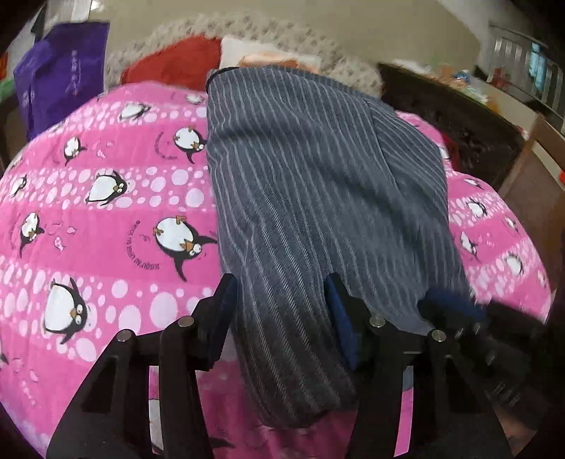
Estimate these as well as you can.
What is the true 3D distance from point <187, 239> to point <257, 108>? My estimate is 12.7 centimetres.
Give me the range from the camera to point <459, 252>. 22.4 centimetres or so.
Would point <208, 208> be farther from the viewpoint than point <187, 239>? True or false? True.
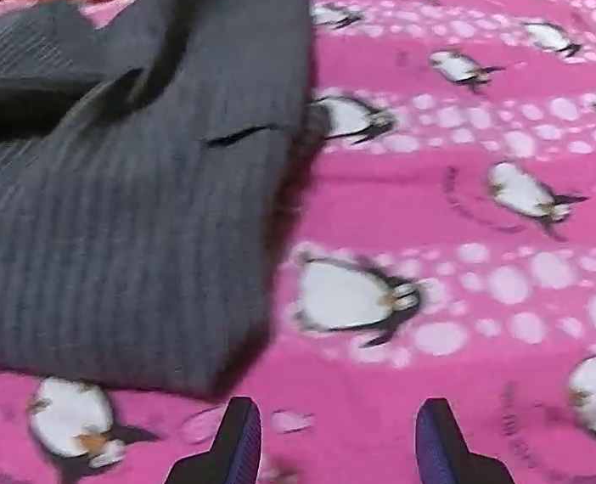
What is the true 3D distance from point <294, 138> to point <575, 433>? My estimate is 17.6 centimetres.
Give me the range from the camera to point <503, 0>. 42.1 centimetres or so.
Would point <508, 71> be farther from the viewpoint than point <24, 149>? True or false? True.
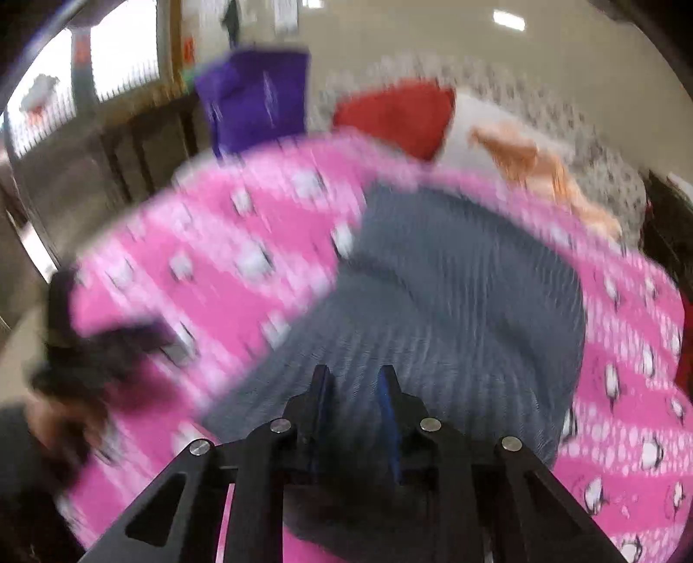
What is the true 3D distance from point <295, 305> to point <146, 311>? My estimate is 19.5 centimetres.
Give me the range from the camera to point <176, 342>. 23.9 centimetres or so.
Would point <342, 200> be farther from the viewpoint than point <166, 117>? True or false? False.
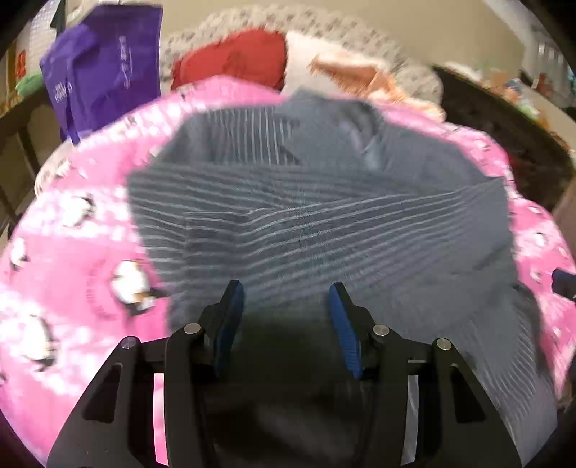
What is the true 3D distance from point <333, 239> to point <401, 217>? My estimate is 7.1 centimetres.
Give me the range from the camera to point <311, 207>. 16.2 centimetres or so.
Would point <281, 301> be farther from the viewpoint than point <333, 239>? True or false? False.
